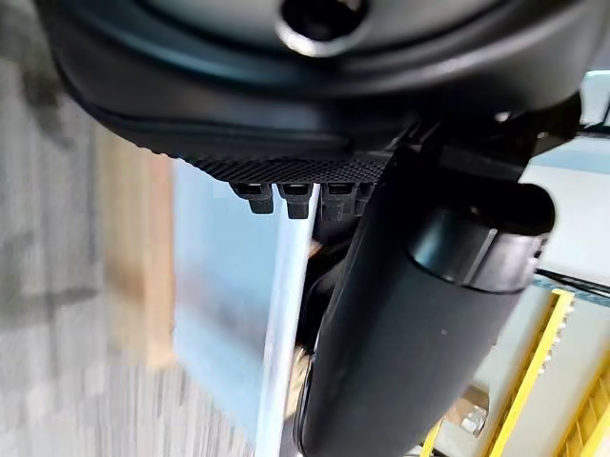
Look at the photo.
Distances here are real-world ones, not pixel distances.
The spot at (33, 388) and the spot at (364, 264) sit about 0.838 metres from each other.
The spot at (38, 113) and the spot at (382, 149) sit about 0.651 metres from each other.
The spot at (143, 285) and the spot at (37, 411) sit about 0.352 metres from each other.
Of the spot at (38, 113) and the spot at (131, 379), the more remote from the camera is the spot at (131, 379).
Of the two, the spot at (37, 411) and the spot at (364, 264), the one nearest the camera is the spot at (364, 264).
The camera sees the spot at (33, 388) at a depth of 0.581 metres.
